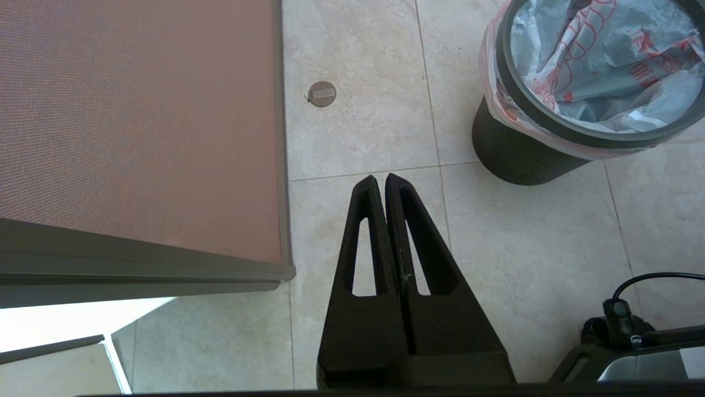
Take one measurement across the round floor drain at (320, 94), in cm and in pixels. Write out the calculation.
Real span: about 5.8 cm
Edge pixels: (308, 94), (335, 94)
Span in the image = 335 - 308 = 27 px
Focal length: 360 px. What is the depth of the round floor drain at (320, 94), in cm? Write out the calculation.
Distance = focal length * real span / span in the image = 360 * 5.8 / 27 = 77.3 cm
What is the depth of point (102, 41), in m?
0.24
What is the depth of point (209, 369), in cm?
67.0
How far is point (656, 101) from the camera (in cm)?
41.4
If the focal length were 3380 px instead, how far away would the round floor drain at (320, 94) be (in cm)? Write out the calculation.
Distance = focal length * real span / span in the image = 3380 * 5.8 / 27 = 726.1 cm
